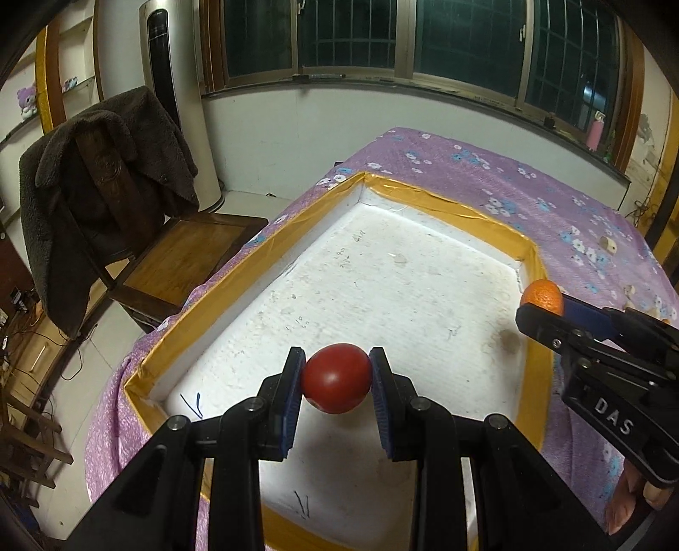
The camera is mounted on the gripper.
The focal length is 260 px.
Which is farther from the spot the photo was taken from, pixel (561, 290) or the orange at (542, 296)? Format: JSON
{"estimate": "pixel (561, 290)"}

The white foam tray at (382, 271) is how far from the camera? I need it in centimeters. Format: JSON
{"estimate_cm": 22.3}

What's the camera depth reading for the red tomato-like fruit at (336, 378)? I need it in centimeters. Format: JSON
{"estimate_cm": 9.5}

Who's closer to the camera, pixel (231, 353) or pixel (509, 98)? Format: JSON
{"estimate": "pixel (231, 353)"}

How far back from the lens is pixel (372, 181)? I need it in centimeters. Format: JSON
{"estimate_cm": 27.2}

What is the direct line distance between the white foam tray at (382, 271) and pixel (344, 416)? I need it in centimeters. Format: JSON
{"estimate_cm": 12.6}

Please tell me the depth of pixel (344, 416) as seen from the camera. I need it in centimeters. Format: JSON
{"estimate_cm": 14.3}

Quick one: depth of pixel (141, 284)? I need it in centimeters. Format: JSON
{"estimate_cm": 57.5}

